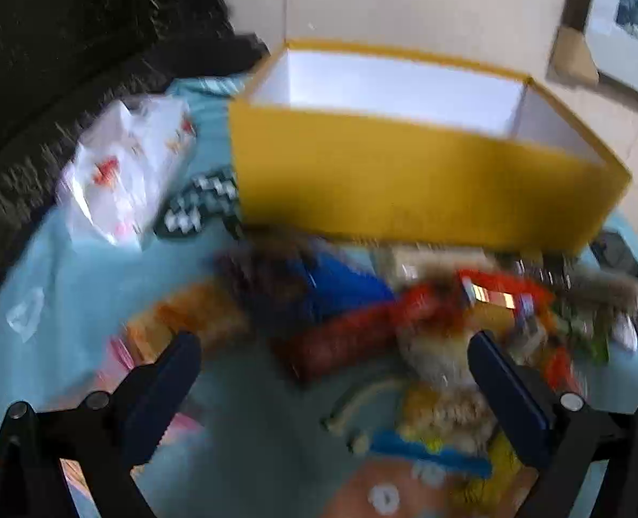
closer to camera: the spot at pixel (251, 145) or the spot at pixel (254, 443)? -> The spot at pixel (254, 443)
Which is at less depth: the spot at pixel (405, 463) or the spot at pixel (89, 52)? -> The spot at pixel (405, 463)
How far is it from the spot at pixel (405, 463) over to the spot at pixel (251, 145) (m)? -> 0.222 meters
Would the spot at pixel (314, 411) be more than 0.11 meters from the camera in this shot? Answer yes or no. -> Yes
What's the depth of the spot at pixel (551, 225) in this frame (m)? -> 0.227 meters
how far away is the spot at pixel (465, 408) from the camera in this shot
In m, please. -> 0.169 meters
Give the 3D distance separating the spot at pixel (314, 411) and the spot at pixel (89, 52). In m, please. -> 0.454 meters
